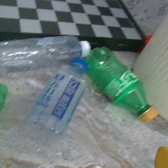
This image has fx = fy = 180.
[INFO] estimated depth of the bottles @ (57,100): 255 mm.
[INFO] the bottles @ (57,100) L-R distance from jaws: 6 mm left.
